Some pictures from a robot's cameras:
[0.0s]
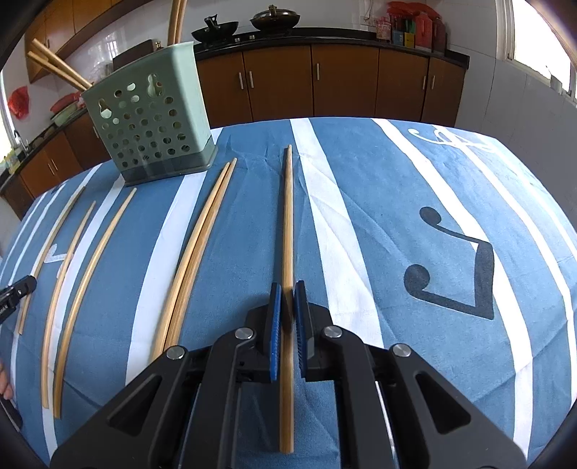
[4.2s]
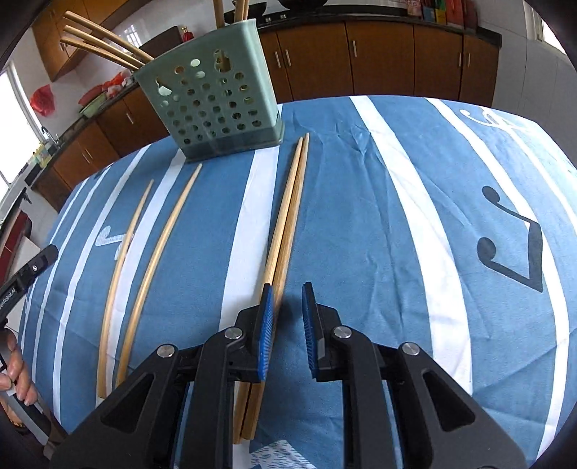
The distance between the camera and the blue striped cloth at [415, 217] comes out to 0.15 metres.
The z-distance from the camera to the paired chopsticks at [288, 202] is 0.17 metres.
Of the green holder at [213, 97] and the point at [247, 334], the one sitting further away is the green holder at [213, 97].
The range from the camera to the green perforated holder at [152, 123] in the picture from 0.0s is 0.17 metres.
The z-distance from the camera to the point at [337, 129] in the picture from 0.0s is 0.27 metres.
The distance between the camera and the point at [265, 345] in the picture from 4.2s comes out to 0.08 metres.
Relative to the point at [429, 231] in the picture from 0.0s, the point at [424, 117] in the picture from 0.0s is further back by 1.06 metres.
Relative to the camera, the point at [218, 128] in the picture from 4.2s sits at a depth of 0.22 metres.
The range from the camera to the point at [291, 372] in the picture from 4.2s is 0.11 metres.
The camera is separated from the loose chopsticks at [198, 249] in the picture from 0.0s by 0.15 metres.
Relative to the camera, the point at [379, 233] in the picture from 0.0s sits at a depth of 0.16 metres.
